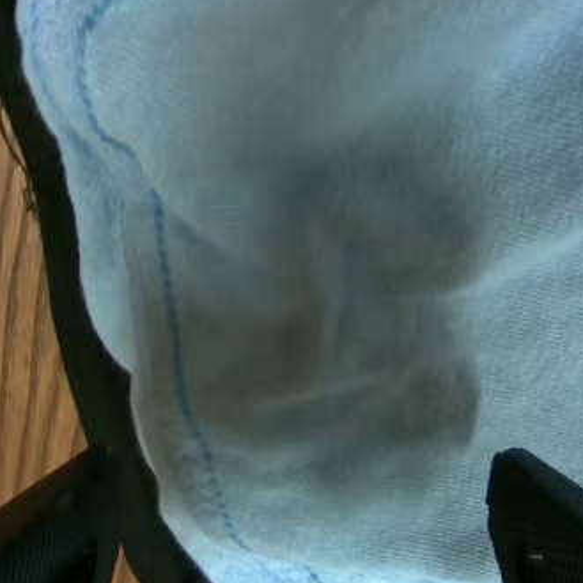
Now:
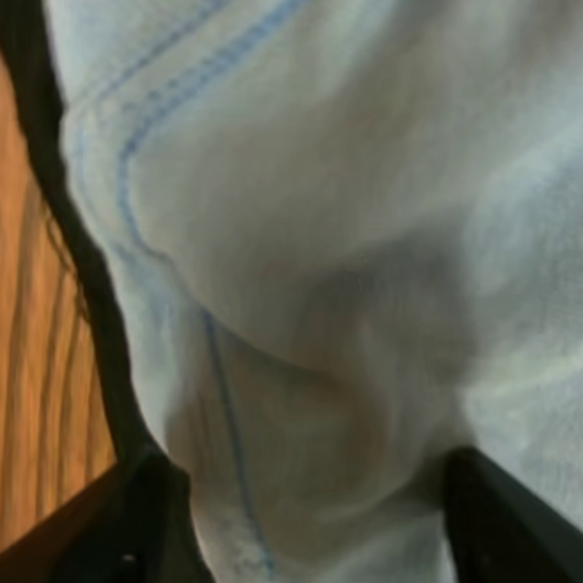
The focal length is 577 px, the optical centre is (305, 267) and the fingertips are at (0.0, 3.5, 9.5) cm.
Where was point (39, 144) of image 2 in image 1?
out of view
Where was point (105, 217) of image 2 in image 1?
[59, 98]
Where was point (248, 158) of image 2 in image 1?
[207, 46]
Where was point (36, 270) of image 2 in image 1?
out of view
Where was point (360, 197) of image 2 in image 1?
[316, 92]
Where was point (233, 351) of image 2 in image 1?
[181, 249]
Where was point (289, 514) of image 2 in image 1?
[227, 406]
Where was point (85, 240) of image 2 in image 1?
[37, 125]
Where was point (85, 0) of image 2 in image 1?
out of view
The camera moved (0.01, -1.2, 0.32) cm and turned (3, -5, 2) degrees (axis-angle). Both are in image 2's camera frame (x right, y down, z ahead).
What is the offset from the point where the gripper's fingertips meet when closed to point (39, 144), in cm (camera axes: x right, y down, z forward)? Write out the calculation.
Match in image 1: out of view, so can't triangulate
Depth by eye ≈ 9.7 cm
Right of the camera = (x - centre x) · depth / focal length = (39 - 305) · 9.7 / 577 = -4.5 cm
Down from the camera = (y - centre y) · depth / focal length = (144 - 267) · 9.7 / 577 = -2.1 cm
From the fingertips = (right, down, depth) - fingertips = (-4.5, -2.1, 9.7) - (0.0, 3.5, 9.5) = (-4.5, -5.6, 0.2) cm
If I closed now, would that point be between the fingertips? no
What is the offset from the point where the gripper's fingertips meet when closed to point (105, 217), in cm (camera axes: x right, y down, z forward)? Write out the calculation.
Match in image 1: (59, 98)
Lens distortion: small
Corrected for the turn = (59, 98) rotated by (-3, 5, -2) degrees = (114, 143)
Parallax in y = 143 - 217 = -74 px
Pixels from centre = 143 - 267 = -124 px
Depth = (focal length · move down - pixels from centre · move ahead) / parallax = (577 · (-1.2) - (-124) · 0.32) / (-74) = (-692.4 - (-39.68)) / (-74) = -652.72 / (-74) = 8.8 cm
Right of the camera = (x - centre x) · depth / focal length = (105 - 305) · 8.8 / 577 = -3.1 cm
Down from the camera = (y - centre y) · depth / focal length = (217 - 267) · 8.8 / 577 = -0.8 cm
From the fingertips = (right, down, depth) - fingertips = (-3.1, -0.8, 8.8) - (0.0, 3.5, 9.5) = (-3.1, -4.3, -0.7) cm
If I closed now, would that point be between the fingertips? no
